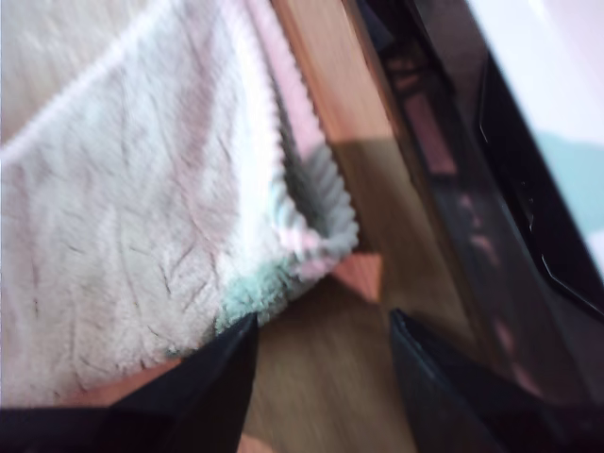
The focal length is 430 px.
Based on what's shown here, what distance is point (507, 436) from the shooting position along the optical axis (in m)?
0.067

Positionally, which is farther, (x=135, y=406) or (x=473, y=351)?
(x=473, y=351)

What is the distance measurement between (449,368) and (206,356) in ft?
0.182

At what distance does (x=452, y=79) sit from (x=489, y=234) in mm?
302

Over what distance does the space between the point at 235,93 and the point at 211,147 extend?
0.022 metres

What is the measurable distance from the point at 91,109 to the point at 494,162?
729 mm

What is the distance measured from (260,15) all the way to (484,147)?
723 mm

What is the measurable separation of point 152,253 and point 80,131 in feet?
0.243

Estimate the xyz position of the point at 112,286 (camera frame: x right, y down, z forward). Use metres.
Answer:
(-0.088, 0.025, 0.193)

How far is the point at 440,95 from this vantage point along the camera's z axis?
829 mm

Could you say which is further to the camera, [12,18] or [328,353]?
[12,18]

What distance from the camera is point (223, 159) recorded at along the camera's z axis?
0.161m

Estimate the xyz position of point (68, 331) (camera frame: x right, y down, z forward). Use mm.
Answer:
(-116, 48, 208)

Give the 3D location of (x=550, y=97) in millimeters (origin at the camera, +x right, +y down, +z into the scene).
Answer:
(65, -36, 114)

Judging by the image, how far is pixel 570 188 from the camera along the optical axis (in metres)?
0.112

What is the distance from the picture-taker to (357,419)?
14.0 cm

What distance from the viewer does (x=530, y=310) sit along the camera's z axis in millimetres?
756

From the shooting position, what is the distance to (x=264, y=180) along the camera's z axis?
0.140 meters

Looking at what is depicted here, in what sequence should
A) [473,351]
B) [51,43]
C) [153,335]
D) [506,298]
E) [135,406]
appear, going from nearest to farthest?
1. [135,406]
2. [473,351]
3. [153,335]
4. [51,43]
5. [506,298]

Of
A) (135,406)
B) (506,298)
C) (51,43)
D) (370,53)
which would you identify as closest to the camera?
(135,406)

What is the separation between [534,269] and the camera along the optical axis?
749 mm

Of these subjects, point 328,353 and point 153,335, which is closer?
point 328,353

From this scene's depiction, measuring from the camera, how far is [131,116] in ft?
0.614
